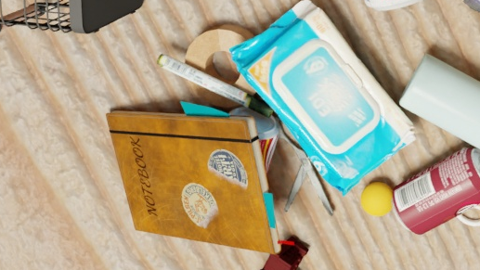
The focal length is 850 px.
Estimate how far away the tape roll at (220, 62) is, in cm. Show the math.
Edges: (189, 43), (253, 92)
Physical size across the view ≈ 9.4 cm
Size in the image = √((253 − 189)² + (92 − 43)²) = 81 px
Distance = focal length × physical size ÷ size in the image = 850 × 9.4 ÷ 81 = 98.6 cm
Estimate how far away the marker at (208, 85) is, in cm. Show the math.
Edges: (157, 58), (274, 114)
Physical size across the view ≈ 14.9 cm
Size in the image = √((274 − 157)² + (114 − 58)²) = 130 px
Distance = focal length × physical size ÷ size in the image = 850 × 14.9 ÷ 130 = 97.4 cm
